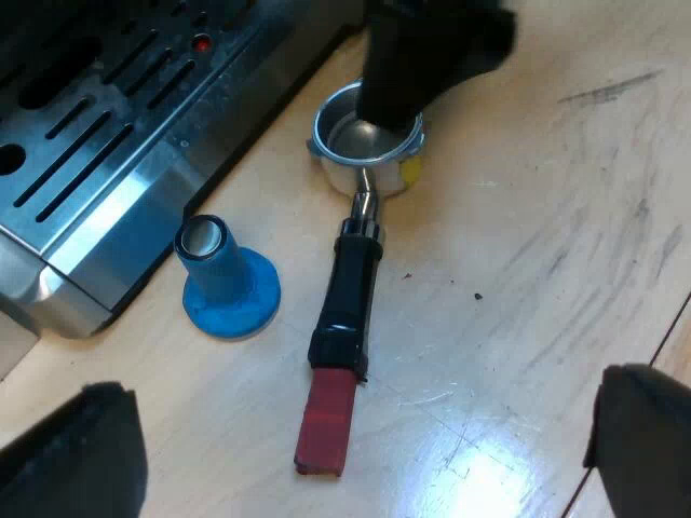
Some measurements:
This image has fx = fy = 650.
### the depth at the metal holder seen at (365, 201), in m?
Approx. 0.350 m.

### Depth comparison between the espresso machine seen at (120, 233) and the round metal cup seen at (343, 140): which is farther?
The round metal cup.

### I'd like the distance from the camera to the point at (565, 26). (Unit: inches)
Approx. 16.4 in.

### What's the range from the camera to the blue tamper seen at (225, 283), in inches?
Approx. 12.1 in.

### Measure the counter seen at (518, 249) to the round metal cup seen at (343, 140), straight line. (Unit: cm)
Approx. 11.4 cm.

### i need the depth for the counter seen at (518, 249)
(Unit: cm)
Approx. 35.5 cm.

